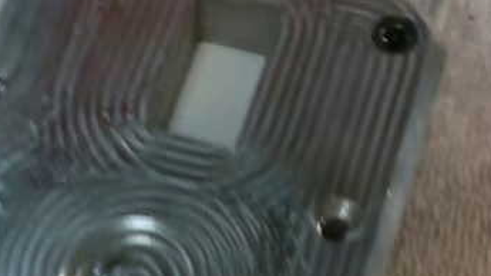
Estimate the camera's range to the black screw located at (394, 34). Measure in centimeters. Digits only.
20.1
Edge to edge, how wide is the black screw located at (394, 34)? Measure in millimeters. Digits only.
10
